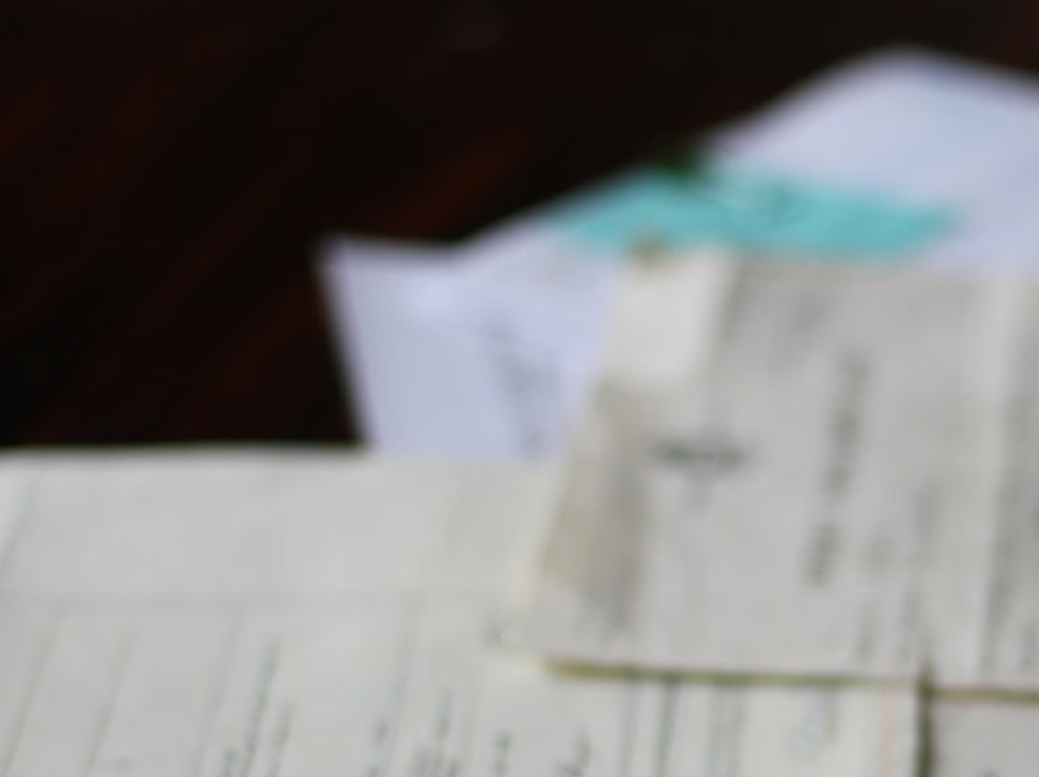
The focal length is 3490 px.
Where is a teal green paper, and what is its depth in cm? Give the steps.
Location: (746, 218)
Endpoints: (561, 207), (947, 223)
Span in pixels = sqrt((947 - 561)^2 + (223 - 207)^2) = 386 px
Real span: about 12.7 cm
Depth = focal length * real span / span in pixels = 3490 * 12.7 / 386 = 114.8 cm
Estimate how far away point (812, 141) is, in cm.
119.9
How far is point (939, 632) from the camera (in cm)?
91.7
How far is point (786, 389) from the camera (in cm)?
102.5
